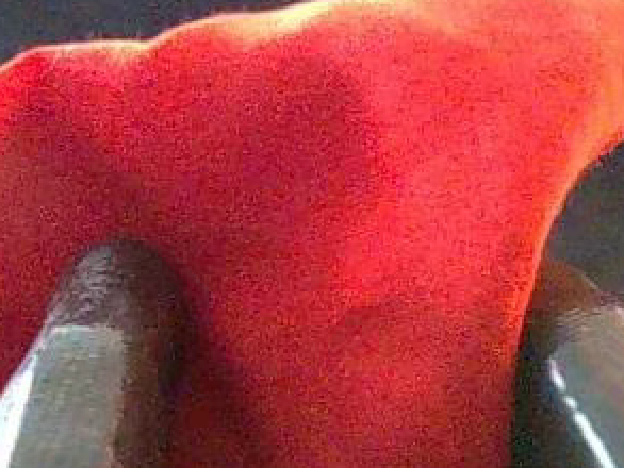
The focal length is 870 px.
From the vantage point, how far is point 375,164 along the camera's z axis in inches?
3.14

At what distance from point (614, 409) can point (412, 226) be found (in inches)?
0.93

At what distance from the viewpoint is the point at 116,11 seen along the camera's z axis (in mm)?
370

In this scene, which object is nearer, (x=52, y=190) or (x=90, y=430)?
(x=90, y=430)

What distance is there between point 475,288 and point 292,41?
1.18 inches

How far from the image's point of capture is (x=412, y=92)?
8.0 cm

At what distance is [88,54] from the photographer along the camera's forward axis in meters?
0.092

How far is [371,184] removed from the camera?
8.0 centimetres

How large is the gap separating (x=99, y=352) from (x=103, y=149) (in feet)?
0.101

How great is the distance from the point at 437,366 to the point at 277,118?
28 millimetres

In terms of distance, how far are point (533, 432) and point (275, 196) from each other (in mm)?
33

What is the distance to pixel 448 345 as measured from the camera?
0.244 feet

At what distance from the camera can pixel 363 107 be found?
3.17 inches

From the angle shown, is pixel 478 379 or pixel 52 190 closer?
pixel 478 379

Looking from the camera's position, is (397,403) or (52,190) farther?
(52,190)

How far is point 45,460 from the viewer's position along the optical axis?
0.058m

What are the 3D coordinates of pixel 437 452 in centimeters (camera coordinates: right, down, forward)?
(1.0, 1.8, 7.3)

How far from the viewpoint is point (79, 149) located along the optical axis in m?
0.094

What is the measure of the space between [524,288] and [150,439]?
0.113 ft

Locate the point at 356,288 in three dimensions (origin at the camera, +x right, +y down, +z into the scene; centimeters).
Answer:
(0.4, 0.5, 7.9)

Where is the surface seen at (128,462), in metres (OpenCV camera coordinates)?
(-0.013, 0.016, 0.059)
